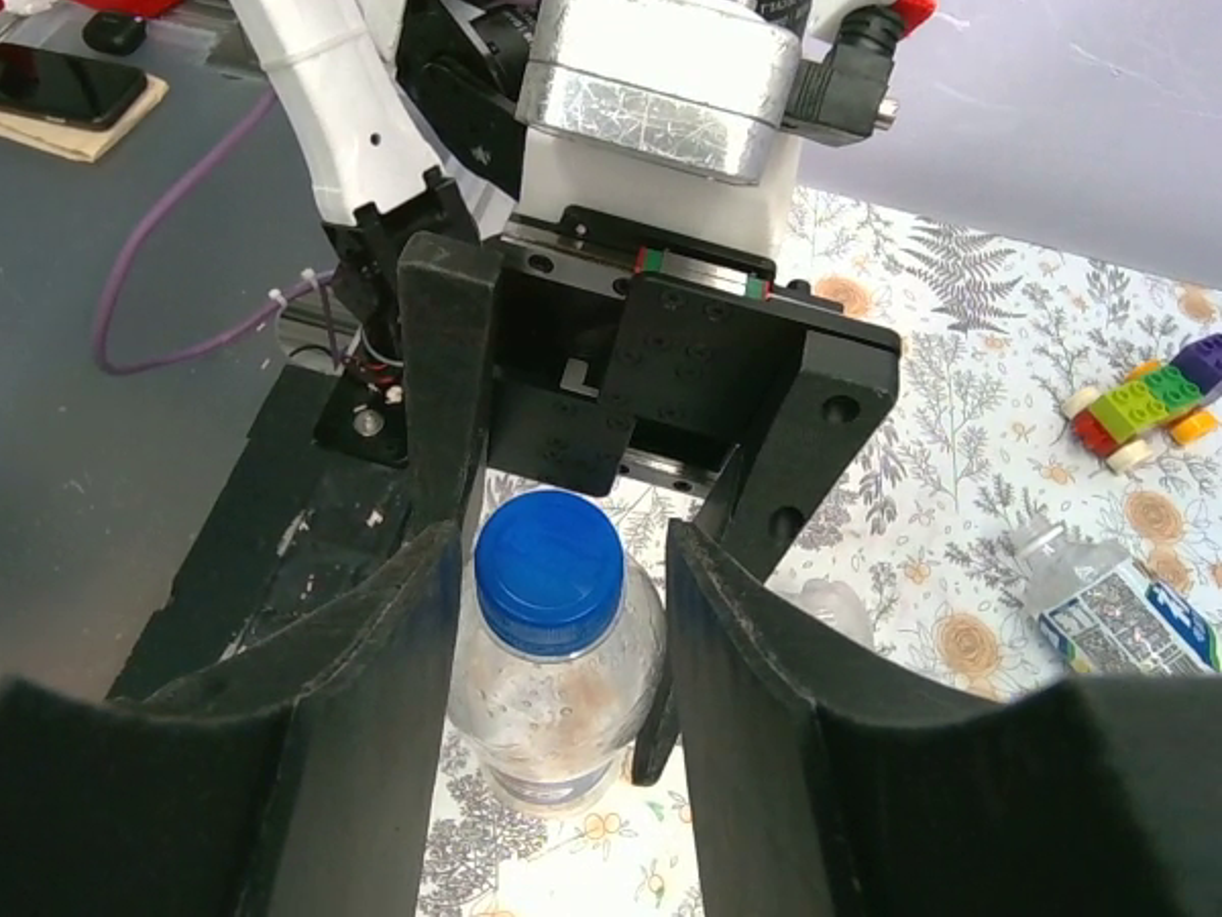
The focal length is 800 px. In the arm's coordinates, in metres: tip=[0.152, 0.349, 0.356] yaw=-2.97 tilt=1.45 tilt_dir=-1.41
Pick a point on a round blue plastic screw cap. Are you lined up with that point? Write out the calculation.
Round blue plastic screw cap: pixel (550, 555)
Going straight down, the gripper lands at: (560, 557)
Error right in the picture ≈ -0.002 m
Error up in the picture ≈ 0.000 m
Picture right, in the arm's axes = (cos(yaw), sin(yaw)) = (cos(-2.97), sin(-2.97)) = (-0.985, -0.171)
Picture up, in the arm's axes = (-sin(yaw), cos(yaw)) = (0.171, -0.985)
Move = error right × picture right + error up × picture up = -0.002 × (-0.985, -0.171) + 0.000 × (0.171, -0.985) = (0.002, 0.000) m
Target = tip + move = (0.152, 0.349) + (0.002, 0.000) = (0.154, 0.349) m
Length of the move = √(0.002² + 0.000²) = 0.002 m
Lined up (within 0.02 m)? 0.002 < 0.02, so yes
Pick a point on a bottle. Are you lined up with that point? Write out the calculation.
Bottle: pixel (1102, 610)
Going straight down, the gripper lands at: (560, 557)
Error right in the picture ≈ 0.320 m
Error up in the picture ≈ 0.096 m, after correcting for the viewing angle (in raw pixels, the point is below the landing spot)
Picture right, in the arm's axes = (cos(yaw), sin(yaw)) = (cos(-2.97), sin(-2.97)) = (-0.985, -0.171)
Picture up, in the arm's axes = (-sin(yaw), cos(yaw)) = (0.171, -0.985)
Move = error right × picture right + error up × picture up = 0.320 × (-0.985, -0.171) + 0.096 × (0.171, -0.985) = (-0.299, -0.149) m
Target = tip + move = (0.152, 0.349) + (-0.299, -0.149) = (-0.147, 0.200) m
Length of the move = √((-0.299)² + (-0.149)²) = 0.334 m
Lined up (within 0.02 m)? 0.334 ≥ 0.02, so no
